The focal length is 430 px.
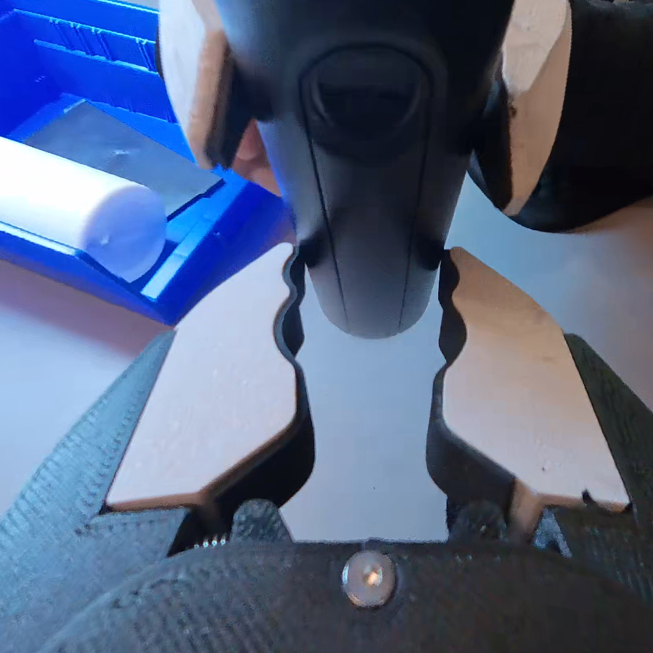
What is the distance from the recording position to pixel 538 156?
7.9cm

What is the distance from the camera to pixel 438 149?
0.075 metres

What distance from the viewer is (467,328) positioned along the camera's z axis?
0.299 feet

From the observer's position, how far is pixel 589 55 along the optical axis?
0.237m

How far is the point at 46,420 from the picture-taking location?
0.980ft

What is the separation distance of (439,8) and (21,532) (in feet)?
0.290

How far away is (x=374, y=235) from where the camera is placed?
0.098 metres

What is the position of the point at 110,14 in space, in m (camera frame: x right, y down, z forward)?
(-0.175, -0.260, 0.354)

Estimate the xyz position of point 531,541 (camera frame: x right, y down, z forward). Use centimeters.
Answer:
(3.2, 3.2, 6.6)

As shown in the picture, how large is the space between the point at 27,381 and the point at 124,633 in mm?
311

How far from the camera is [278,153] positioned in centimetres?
8.4

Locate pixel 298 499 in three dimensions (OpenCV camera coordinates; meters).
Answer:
(-0.013, 0.096, 0.261)

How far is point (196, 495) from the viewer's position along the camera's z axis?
0.067 meters

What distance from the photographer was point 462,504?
0.077m
